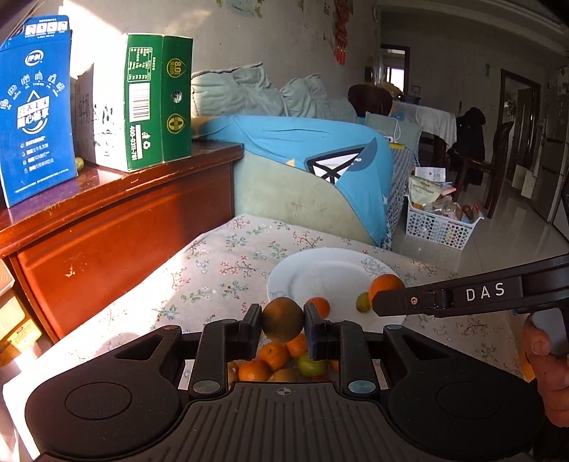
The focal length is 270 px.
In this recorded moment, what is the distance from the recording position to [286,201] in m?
0.533

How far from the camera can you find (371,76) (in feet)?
8.087

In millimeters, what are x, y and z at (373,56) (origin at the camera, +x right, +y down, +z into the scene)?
(1158, -2467, 2681)

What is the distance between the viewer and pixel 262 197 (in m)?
0.555

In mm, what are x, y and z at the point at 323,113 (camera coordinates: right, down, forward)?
(197, -682, 1242)

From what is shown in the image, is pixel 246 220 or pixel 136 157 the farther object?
pixel 246 220

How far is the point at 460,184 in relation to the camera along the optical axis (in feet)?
5.585

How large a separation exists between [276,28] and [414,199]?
1.130 metres

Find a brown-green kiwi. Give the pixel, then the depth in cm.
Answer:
(283, 327), 13.6 cm

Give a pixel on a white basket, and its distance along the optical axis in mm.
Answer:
[441,227], 1168 mm

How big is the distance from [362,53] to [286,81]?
5.816 ft

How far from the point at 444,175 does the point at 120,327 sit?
5.346 ft

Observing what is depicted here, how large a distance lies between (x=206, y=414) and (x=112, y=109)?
1.306 ft

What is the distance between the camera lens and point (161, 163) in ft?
1.140

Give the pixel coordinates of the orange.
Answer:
(386, 284)

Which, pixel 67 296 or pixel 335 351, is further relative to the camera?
pixel 67 296

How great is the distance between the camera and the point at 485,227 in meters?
1.644

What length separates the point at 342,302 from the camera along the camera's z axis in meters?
0.357

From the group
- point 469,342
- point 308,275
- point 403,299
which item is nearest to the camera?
point 403,299

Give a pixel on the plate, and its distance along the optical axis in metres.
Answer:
[313, 270], 0.416 metres

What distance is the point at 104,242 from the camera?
0.307m
